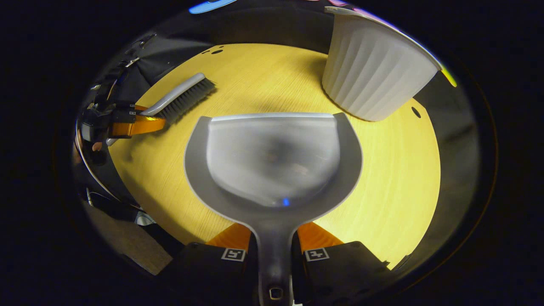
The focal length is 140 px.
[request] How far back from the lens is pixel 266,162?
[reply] 0.17 m
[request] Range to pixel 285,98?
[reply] 0.24 m
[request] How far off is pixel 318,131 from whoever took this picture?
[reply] 0.17 m
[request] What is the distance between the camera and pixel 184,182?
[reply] 0.19 m
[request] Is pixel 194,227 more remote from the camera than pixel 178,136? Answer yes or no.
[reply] no
